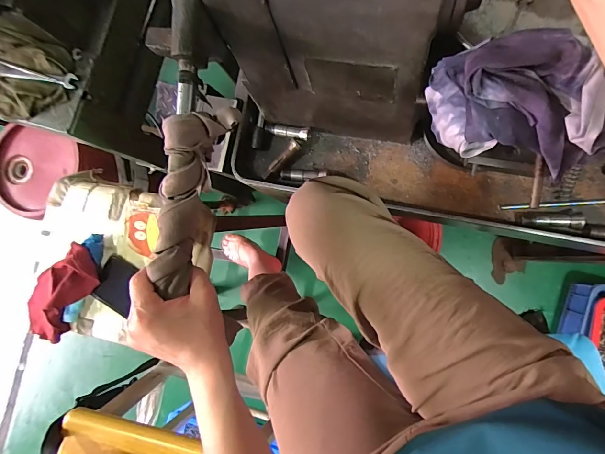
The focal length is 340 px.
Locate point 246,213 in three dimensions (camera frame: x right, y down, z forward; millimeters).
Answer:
(-205, -50, 1321)

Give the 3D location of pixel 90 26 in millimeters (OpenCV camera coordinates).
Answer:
(-358, -342, 630)

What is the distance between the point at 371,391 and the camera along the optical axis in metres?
0.419

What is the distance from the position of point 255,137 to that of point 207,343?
0.332 m

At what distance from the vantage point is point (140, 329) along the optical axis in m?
0.310

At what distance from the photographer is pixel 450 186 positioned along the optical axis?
0.486 metres

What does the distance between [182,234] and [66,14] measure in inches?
19.60

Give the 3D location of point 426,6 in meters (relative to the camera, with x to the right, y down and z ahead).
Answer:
(0.100, -0.176, 0.264)

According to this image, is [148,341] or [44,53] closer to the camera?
[148,341]

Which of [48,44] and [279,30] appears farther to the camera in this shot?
[48,44]

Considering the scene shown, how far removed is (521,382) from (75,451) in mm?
638

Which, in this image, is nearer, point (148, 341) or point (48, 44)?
point (148, 341)

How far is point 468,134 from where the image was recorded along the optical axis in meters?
0.281

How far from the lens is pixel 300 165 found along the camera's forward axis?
541 mm

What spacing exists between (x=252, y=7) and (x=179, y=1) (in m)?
0.065

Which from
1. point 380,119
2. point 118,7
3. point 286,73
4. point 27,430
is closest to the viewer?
point 286,73

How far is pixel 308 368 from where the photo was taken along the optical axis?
46.4cm

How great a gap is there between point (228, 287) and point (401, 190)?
955 mm

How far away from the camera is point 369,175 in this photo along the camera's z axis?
514 millimetres

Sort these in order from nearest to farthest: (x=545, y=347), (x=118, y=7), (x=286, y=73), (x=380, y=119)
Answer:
1. (x=545, y=347)
2. (x=286, y=73)
3. (x=380, y=119)
4. (x=118, y=7)

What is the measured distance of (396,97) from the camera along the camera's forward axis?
38.9 cm

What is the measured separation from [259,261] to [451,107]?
2.374ft

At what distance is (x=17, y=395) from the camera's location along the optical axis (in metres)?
1.418
